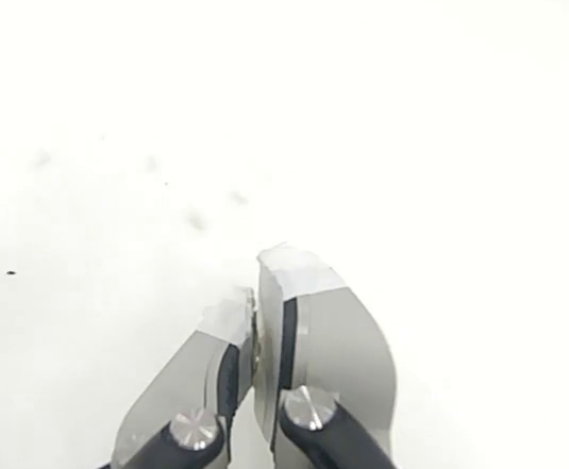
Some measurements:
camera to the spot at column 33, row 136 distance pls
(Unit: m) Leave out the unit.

0.191

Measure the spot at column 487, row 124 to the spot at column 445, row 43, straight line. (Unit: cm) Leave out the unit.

4.7

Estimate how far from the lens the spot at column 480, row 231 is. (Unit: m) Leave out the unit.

0.201

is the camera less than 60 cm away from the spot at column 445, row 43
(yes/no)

Yes

